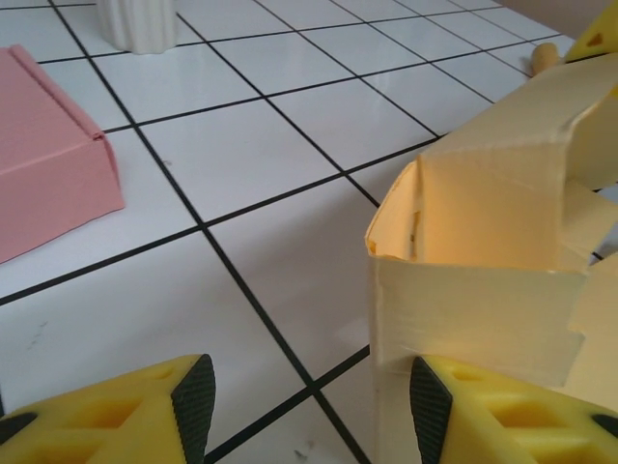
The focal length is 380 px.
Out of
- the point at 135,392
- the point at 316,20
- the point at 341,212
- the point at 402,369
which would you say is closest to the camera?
the point at 135,392

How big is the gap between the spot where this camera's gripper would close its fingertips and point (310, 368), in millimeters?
71

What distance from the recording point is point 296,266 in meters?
0.195

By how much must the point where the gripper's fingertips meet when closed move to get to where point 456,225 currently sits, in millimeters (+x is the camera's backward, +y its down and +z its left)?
(-13, -37, -41)

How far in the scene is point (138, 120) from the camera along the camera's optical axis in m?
0.254

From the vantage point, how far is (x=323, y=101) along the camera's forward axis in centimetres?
30.7

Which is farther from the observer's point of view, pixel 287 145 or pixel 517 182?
pixel 287 145

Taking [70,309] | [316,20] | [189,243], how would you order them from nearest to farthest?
[70,309] → [189,243] → [316,20]

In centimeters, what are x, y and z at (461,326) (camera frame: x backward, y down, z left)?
(-8.3, 2.0, -3.3)

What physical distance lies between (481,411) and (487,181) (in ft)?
0.191

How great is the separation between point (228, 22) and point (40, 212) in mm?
295

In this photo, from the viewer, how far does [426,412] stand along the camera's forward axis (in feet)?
0.272

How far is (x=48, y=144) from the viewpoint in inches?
6.46

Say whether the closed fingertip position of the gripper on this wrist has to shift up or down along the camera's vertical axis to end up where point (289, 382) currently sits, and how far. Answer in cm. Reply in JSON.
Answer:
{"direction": "down", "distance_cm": 2.6}

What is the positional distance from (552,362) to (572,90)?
3.57 inches

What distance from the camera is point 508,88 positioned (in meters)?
0.383

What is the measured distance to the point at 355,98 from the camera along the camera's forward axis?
0.319m

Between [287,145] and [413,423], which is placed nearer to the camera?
[413,423]

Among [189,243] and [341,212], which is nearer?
[189,243]

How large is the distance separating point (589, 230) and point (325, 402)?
0.678 ft

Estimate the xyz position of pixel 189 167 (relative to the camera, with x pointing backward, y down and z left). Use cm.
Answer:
(-23.1, -4.0, 7.1)

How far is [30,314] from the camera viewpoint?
0.157m

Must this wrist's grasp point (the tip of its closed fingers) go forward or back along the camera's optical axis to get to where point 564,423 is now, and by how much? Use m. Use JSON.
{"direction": "back", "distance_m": 0.032}

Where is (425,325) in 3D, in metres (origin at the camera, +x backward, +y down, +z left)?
(-0.085, 0.020, -0.026)

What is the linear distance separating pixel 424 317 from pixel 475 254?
34 mm

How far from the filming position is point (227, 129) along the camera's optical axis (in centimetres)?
26.2

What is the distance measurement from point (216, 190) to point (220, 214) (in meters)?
0.019
